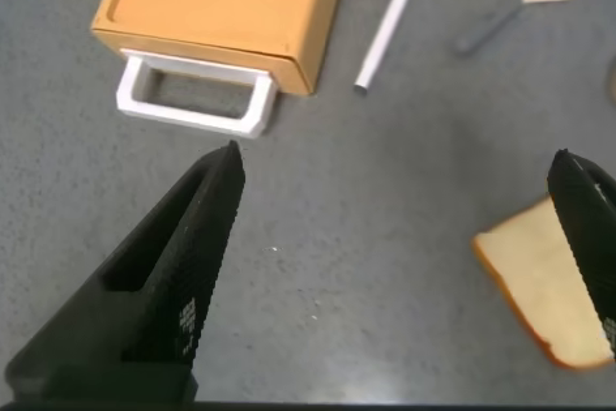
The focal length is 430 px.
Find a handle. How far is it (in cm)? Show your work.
Position in the image: (145, 63)
Edges: (190, 125), (201, 62)
Size in the image = √((201 - 190)² + (125 - 62)²) = 64 px
Real size ≈ 6.0 cm
Depth = focal length · real size / size in the image = 430 · 6.0 / 64 = 40.3 cm
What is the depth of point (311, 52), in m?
0.383
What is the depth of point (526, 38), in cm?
41.7
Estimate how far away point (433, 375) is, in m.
0.352
